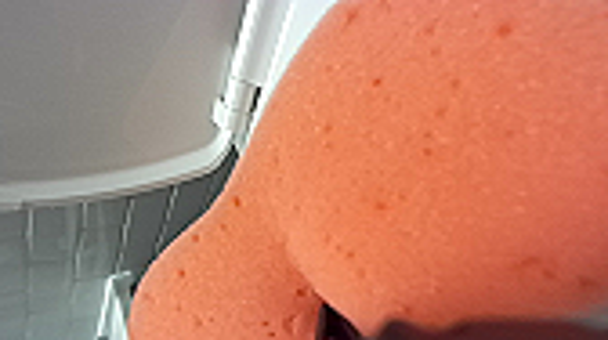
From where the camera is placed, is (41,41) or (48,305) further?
(48,305)

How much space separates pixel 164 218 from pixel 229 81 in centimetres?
54.1

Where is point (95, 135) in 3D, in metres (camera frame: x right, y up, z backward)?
(-0.142, 0.026, -0.223)

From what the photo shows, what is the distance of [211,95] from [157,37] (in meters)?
0.052

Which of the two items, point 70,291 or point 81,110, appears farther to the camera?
point 70,291

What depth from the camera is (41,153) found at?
0.213 m

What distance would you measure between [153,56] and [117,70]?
2.5 cm

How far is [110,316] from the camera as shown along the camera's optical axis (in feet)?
2.466

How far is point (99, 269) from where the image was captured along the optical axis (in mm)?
679

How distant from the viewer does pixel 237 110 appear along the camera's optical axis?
23.8 cm

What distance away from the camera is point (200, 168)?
0.843ft

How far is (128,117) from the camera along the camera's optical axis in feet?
0.744

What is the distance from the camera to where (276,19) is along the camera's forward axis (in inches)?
8.19

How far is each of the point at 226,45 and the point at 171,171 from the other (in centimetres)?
10.6

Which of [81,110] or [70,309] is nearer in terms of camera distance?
[81,110]

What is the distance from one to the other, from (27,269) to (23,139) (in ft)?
1.796

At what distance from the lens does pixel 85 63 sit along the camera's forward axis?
0.653 feet

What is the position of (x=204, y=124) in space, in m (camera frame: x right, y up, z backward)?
(-0.072, 0.038, -0.250)

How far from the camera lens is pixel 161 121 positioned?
0.237 metres

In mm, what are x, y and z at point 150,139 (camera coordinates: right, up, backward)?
(-111, 26, -240)

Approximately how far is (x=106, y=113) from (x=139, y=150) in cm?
3.4
